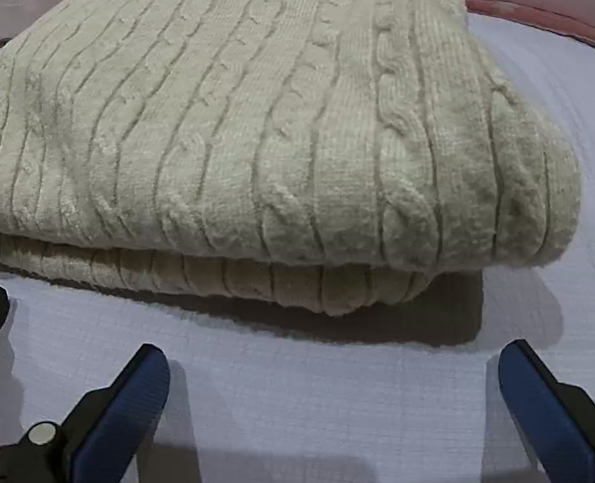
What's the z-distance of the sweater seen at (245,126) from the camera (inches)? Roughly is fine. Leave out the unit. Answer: 4
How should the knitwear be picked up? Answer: Grip it gently through all its layers and lift slowly so it doesn't snag or unfold.
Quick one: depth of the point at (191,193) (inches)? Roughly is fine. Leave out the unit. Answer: 4
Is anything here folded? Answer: Yes, the knitted item is.
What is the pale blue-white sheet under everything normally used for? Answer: A cloth like that is normally used to cover a surface such as a bed or table.
